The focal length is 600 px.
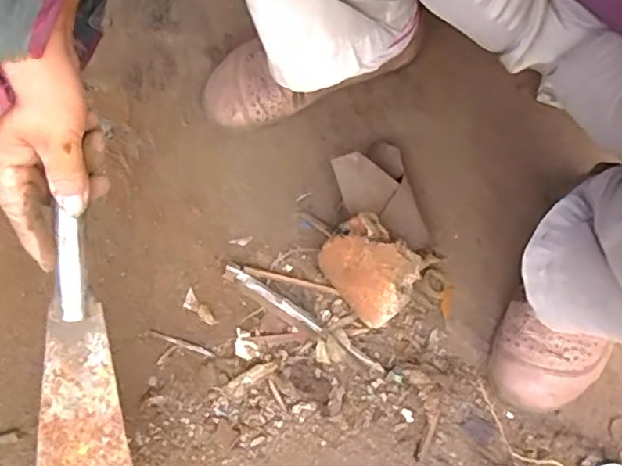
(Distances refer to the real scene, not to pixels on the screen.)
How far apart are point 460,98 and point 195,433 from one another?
0.43m

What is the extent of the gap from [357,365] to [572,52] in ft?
0.96

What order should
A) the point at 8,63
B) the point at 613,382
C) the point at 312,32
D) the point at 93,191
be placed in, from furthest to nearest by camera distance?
the point at 613,382 > the point at 312,32 > the point at 93,191 > the point at 8,63

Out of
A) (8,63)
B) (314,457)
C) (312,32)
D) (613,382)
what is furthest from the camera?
(613,382)

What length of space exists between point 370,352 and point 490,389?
0.342 feet

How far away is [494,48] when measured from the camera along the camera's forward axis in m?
0.48

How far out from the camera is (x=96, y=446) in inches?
15.50

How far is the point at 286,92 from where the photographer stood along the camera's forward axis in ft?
1.85

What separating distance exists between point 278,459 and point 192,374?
0.10 metres

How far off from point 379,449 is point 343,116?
0.32m

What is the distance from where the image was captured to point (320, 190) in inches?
22.66

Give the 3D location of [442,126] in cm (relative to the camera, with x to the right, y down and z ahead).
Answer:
(13.8, -11.2, 63.8)

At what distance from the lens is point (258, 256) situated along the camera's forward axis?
1.784 feet

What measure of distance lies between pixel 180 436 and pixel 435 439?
208mm

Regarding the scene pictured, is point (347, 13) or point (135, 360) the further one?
point (135, 360)

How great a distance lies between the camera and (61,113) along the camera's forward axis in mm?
331

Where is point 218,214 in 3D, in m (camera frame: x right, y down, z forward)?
(-0.086, -0.017, 0.555)

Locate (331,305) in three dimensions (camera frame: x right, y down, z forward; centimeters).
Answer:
(1.8, 6.4, 53.1)

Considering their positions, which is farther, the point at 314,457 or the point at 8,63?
the point at 314,457

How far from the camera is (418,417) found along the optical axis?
0.51 metres

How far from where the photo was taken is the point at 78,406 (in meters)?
0.39

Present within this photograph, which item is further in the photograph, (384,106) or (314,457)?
(384,106)

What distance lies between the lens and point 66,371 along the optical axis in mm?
386
